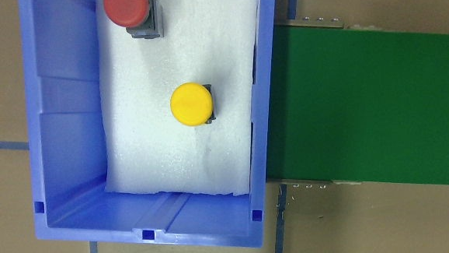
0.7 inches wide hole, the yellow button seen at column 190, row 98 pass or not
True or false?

False.

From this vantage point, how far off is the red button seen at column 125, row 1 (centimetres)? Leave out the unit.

30.7

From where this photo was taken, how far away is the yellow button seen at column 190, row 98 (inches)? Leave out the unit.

12.7

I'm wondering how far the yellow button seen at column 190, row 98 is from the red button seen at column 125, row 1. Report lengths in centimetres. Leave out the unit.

9.7

